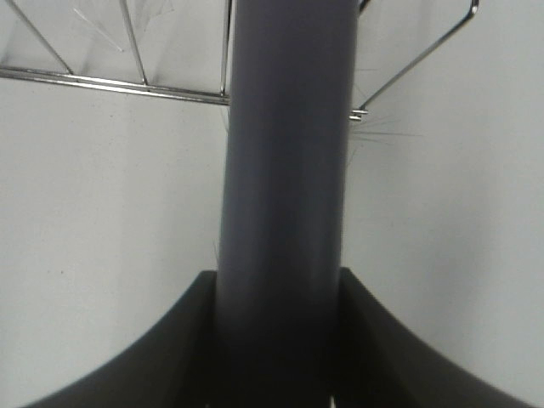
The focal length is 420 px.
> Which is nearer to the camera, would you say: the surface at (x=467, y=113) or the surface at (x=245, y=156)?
surface at (x=245, y=156)
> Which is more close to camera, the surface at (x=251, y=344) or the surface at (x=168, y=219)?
surface at (x=251, y=344)
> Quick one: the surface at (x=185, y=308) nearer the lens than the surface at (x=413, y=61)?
yes
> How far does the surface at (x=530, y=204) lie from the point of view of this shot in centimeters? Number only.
24.8
